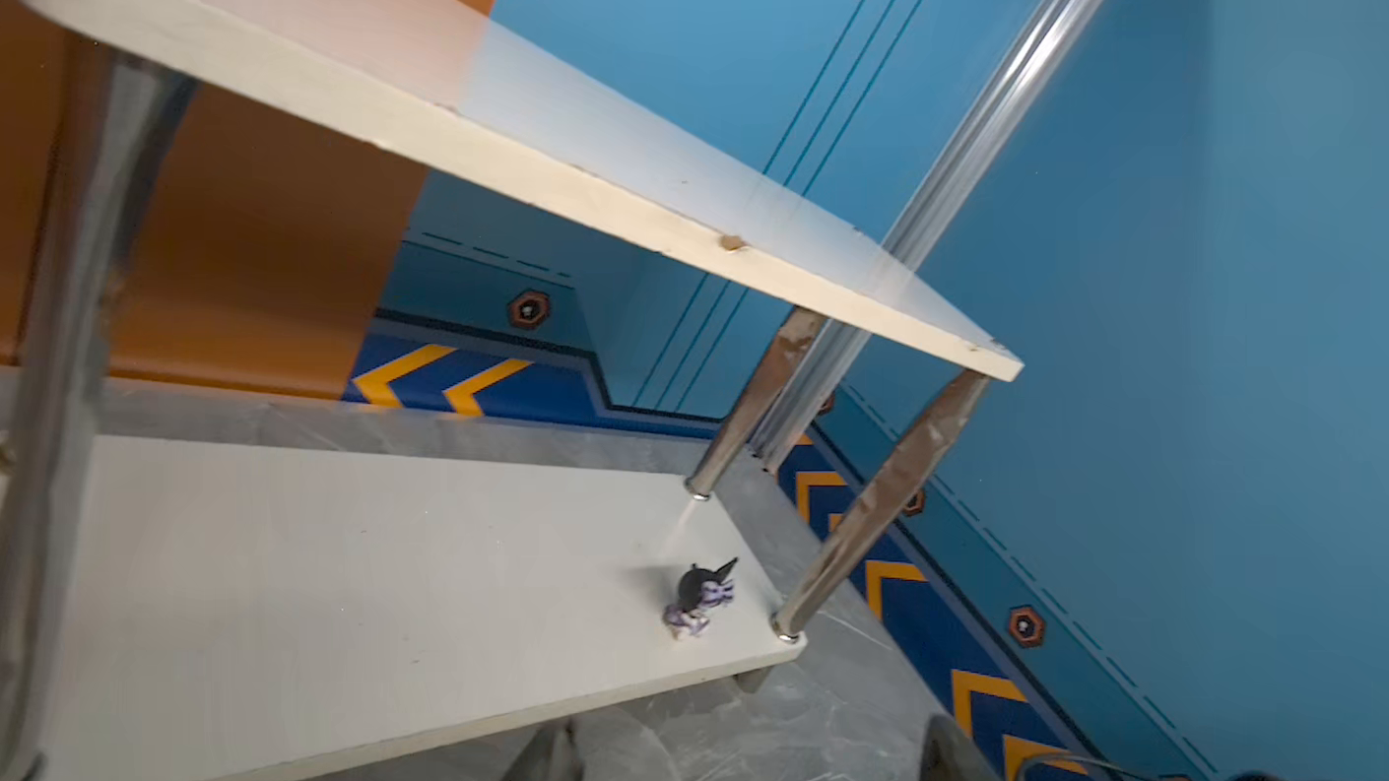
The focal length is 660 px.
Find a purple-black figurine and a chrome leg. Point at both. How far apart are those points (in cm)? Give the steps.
Purple-black figurine: pixel (703, 589), depth ≈ 47.4 cm
Chrome leg: pixel (940, 424), depth ≈ 49.5 cm
Difference in the image plane ≈ 20.6 cm
Depth difference = 49.5 - 47.4 = 2.1 cm
Total distance = √(difference in the image plane² + depth difference²) = √(20.6² + 2.1²) = 20.7 cm
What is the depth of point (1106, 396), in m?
0.741
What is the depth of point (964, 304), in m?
0.868
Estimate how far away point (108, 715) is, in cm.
27.3
